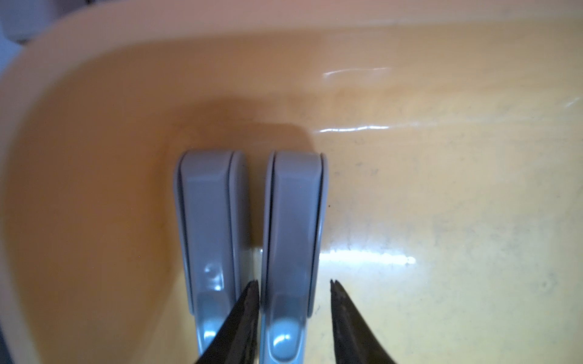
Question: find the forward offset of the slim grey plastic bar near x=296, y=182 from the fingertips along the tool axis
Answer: 0.6 inches

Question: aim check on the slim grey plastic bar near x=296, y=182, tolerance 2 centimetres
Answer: no

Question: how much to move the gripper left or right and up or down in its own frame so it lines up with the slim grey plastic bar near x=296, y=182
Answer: right: 0.1 inches, up: 1.9 inches

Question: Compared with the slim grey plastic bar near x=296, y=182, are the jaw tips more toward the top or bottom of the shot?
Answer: bottom

